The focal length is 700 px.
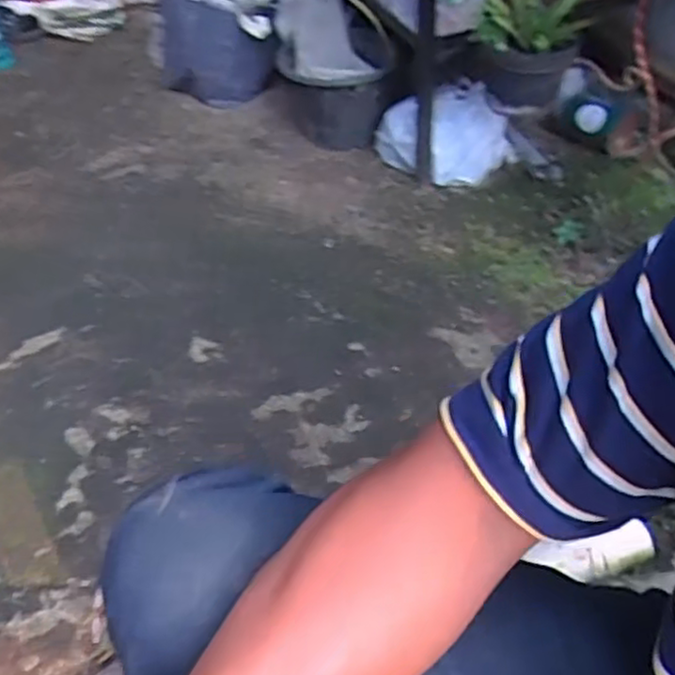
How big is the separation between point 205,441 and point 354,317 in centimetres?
35.5

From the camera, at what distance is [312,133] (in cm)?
163.7

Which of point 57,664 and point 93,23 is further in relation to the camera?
point 93,23

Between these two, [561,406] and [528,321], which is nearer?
[561,406]

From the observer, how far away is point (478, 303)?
4.115ft

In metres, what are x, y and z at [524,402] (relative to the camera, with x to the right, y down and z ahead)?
(0.089, 0.031, 0.335)

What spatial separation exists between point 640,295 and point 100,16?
253.2cm

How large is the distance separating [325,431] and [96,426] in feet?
1.19

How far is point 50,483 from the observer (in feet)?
3.36

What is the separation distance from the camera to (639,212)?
4.692ft

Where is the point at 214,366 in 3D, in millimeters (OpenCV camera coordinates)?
(-210, 49, 1200)

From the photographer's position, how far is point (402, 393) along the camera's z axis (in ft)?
3.65

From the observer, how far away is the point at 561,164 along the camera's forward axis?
1559 mm

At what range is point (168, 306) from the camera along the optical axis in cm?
127.2

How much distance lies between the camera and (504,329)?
1.20 metres

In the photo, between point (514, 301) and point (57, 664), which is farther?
point (514, 301)

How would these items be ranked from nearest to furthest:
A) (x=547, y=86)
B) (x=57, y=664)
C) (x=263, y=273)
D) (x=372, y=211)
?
(x=57, y=664), (x=547, y=86), (x=263, y=273), (x=372, y=211)

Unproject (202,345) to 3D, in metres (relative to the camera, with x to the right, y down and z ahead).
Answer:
(-0.233, 0.014, 1.212)

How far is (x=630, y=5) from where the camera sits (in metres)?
1.17

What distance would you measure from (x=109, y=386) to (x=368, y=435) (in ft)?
1.45

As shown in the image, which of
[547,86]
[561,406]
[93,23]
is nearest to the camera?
[561,406]

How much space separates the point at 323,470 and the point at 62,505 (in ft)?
1.24

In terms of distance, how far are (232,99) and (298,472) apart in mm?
1143
